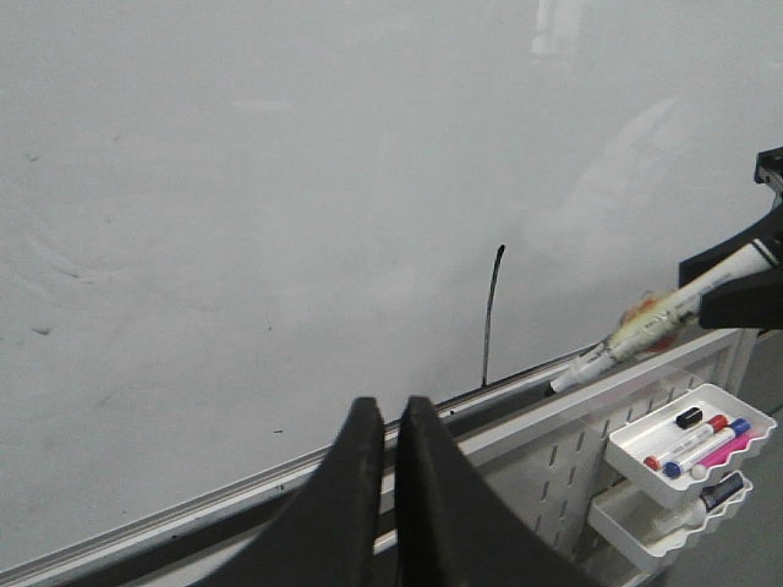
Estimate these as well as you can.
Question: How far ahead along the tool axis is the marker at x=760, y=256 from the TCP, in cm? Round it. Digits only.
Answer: 17

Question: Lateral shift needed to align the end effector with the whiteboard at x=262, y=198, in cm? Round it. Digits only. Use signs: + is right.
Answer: -6

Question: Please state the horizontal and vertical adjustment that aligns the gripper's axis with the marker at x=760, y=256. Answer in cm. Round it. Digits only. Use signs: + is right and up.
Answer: [17, -2]

